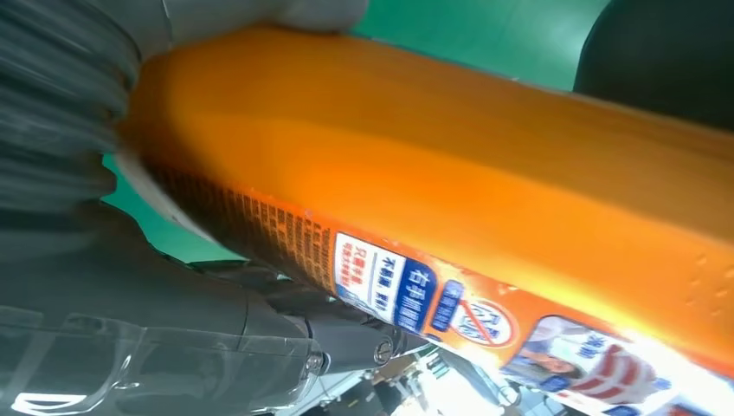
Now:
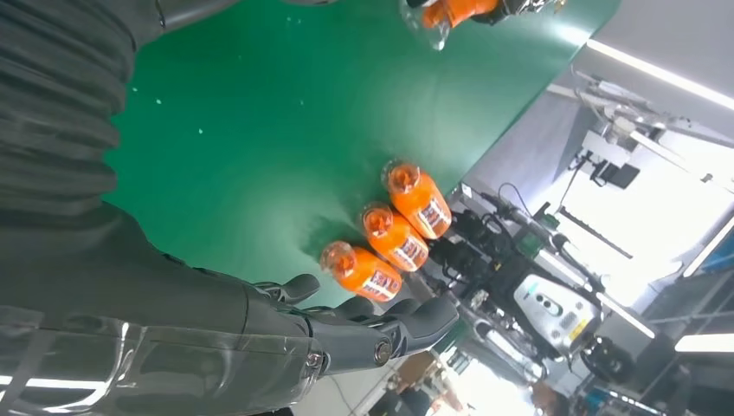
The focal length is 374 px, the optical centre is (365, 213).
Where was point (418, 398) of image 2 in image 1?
[391, 394]
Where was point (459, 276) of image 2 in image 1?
hidden
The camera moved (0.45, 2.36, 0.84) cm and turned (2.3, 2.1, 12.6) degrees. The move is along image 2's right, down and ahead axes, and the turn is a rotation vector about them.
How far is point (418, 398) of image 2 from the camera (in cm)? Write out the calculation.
In image 1: (391, 394)
Lens distortion: small
Corrected for the turn = (391, 394) rotated by (-2.3, -2.1, -12.6) degrees = (419, 403)
Parallax in y = 403 - 398 = 5 px, too small to triangulate
Depth by eye ≈ 178.7 cm
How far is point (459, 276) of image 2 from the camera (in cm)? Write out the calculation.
In image 1: hidden, so can't triangulate
Depth by eye ≈ 166.6 cm
